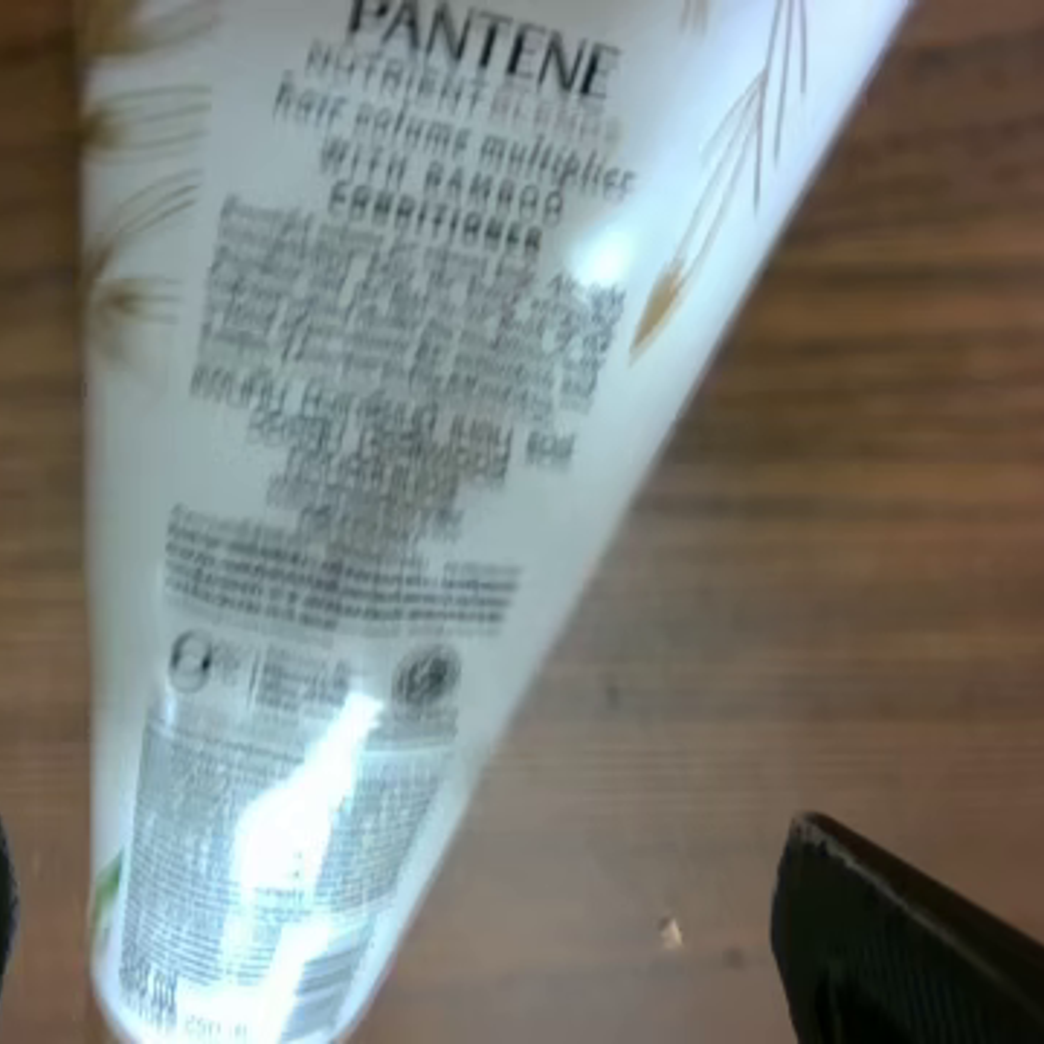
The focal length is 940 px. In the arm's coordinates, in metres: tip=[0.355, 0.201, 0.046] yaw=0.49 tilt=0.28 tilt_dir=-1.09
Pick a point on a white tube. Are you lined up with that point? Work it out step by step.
White tube: at (439, 201)
Going straight down, the gripper lands at: (388, 752)
Offset right in the image ≈ 0.004 m
Offset up in the image ≈ 0.058 m
Image right, in the arm's axes = (cos(yaw), sin(yaw)) = (cos(0.49), sin(0.49)) = (0.882, 0.471)
Image up, in the arm's axes = (-sin(yaw), cos(yaw)) = (-0.471, 0.882)
Move = offset right × image right + offset up × image up = 0.004 × (0.882, 0.471) + 0.058 × (-0.471, 0.882) = (-0.024, 0.053) m
Goal = tip + move = (0.355, 0.201) + (-0.024, 0.053) = (0.331, 0.254) m
Distance to move = √((-0.024)² + 0.053²) = 0.058 m
Lined up (within 0.02 m)? 0.058 ≥ 0.02, so no
